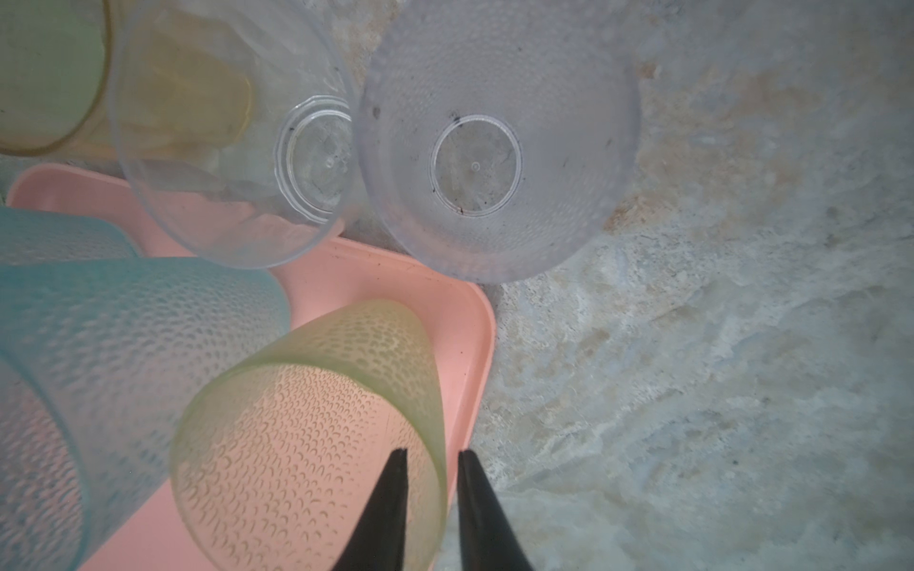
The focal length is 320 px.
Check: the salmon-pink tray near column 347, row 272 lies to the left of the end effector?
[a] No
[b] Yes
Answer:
[b]
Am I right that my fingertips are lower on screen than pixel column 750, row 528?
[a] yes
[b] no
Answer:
[b]
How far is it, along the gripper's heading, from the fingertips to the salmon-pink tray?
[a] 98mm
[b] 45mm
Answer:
[a]
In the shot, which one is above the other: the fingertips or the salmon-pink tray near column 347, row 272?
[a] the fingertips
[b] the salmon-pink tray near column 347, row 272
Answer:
[b]
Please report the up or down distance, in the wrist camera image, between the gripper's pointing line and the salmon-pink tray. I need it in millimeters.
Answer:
Up 15mm
